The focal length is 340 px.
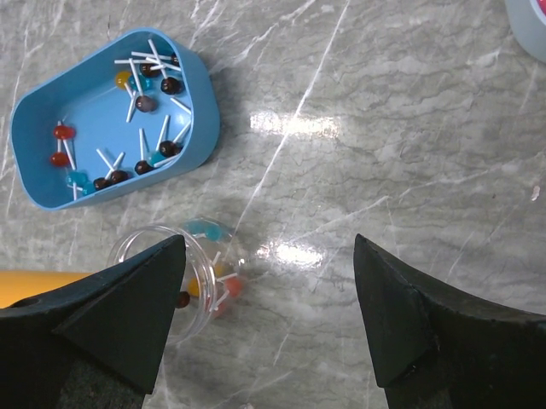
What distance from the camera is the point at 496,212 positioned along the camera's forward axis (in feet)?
0.663

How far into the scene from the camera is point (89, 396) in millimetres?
79

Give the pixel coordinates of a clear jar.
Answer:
(200, 285)

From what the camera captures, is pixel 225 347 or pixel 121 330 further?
pixel 225 347

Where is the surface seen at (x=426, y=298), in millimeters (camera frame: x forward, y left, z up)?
(80, -35, -23)

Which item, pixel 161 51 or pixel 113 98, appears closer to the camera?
pixel 161 51

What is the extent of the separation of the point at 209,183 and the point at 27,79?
0.779ft

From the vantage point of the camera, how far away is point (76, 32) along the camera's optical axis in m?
0.309

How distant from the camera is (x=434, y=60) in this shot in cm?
20.7

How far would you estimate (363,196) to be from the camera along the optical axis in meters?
0.230

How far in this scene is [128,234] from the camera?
11.89 inches

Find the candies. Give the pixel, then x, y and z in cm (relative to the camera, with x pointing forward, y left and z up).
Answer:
(145, 81), at (27.4, 11.0, 10.0)

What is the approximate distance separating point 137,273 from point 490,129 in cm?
20.6

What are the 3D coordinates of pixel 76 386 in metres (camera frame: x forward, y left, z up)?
(0.074, 0.045, -0.041)

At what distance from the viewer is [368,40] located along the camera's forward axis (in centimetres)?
21.9

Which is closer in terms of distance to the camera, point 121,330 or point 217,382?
point 121,330

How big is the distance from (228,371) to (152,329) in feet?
0.647

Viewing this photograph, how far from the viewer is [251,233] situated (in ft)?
0.863

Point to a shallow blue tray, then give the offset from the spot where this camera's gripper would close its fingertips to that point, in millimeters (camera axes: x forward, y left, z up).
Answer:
(51, 94), offset (134, 189, 111)

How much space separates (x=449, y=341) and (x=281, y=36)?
231mm
